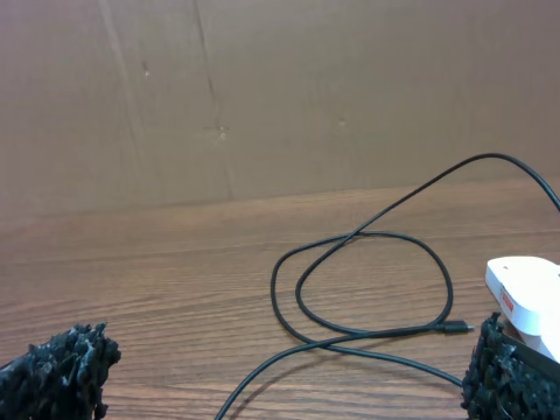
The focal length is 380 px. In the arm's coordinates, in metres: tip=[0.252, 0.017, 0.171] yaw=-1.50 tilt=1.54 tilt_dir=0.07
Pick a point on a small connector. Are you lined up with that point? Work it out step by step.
Small connector: at (452, 327)
Where the gripper would land if lowered straight down: below the picture
Offset right in the picture ≈ 0.118 m
Offset up in the picture ≈ 0.181 m
Picture right, in the arm's axes = (cos(yaw), sin(yaw)) = (cos(-1.50), sin(-1.50)) = (0.071, -0.997)
Picture up, in the arm's axes = (-sin(yaw), cos(yaw)) = (0.997, 0.071)
Move = offset right × picture right + offset up × picture up = 0.118 × (0.071, -0.997) + 0.181 × (0.997, 0.071) = (0.189, -0.105) m
New position = tip + move = (0.252, 0.017) + (0.189, -0.105) = (0.441, -0.088) m
Length of the move = √(0.189² + (-0.105)²) = 0.216 m
Lined up (within 0.02 m)? 0.216 ≥ 0.02, so no
